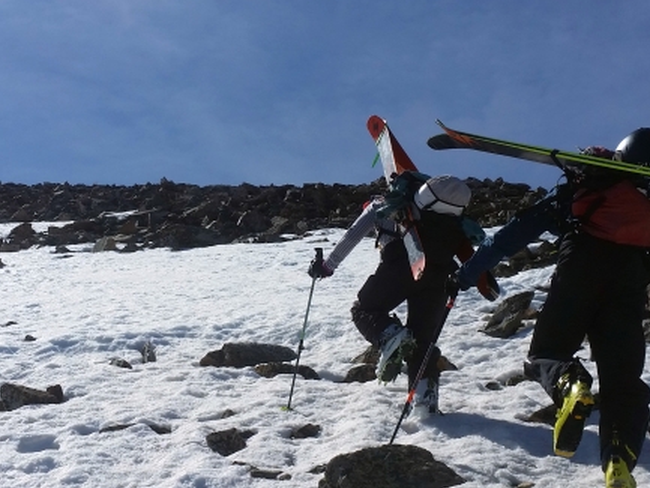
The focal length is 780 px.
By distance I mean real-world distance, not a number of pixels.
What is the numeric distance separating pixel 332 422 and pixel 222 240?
1460 cm

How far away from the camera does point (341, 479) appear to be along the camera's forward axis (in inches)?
206

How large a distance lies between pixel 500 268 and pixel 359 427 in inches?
294

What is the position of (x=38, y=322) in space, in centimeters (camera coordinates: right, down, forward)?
(-435, 118, 1178)

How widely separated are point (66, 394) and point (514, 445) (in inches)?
175

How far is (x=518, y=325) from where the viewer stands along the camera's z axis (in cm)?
973

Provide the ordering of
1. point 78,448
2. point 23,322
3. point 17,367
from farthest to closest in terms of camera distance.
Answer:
point 23,322 → point 17,367 → point 78,448

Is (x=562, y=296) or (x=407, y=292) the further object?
(x=407, y=292)

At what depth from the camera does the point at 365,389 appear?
799 cm

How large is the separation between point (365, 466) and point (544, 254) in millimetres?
9455

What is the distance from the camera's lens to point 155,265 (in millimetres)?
17656

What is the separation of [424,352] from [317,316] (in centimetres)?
458

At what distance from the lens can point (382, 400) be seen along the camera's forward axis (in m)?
7.51

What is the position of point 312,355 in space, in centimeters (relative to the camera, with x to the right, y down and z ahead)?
(-15, 141, 991)

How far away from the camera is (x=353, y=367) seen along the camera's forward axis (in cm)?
876

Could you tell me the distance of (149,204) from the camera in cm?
2673

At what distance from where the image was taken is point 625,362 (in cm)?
513

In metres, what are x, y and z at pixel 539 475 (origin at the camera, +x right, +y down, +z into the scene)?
(1.51, 1.62, 5.52)

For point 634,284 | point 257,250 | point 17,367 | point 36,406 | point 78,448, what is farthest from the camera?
point 257,250

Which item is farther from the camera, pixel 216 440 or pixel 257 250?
pixel 257 250

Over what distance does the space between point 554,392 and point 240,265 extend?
41.1 ft

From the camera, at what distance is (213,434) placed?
20.9 ft

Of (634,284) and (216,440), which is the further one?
(216,440)
